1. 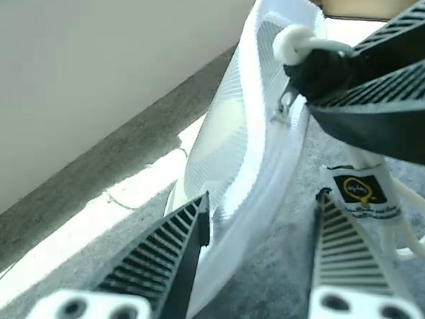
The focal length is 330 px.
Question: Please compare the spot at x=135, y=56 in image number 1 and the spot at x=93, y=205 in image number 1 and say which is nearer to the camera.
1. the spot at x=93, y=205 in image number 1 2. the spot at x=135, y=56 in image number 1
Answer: 1

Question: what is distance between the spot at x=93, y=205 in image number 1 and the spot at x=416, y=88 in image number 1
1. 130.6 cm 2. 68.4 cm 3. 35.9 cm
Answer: 3

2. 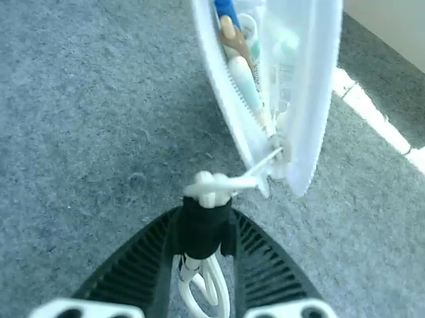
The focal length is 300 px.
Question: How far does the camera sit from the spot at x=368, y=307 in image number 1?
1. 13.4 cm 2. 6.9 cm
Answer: 2

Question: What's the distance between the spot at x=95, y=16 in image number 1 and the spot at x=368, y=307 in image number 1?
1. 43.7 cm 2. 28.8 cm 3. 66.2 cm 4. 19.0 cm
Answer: 1

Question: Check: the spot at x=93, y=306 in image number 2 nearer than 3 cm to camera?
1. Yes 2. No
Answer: 2

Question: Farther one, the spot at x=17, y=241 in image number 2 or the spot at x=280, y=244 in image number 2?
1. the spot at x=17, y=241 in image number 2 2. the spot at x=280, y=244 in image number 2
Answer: 2

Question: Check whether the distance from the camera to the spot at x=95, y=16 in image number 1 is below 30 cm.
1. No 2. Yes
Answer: 1

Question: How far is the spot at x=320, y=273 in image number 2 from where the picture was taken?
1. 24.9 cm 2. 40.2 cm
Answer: 1

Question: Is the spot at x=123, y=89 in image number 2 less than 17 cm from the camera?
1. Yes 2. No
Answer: 2

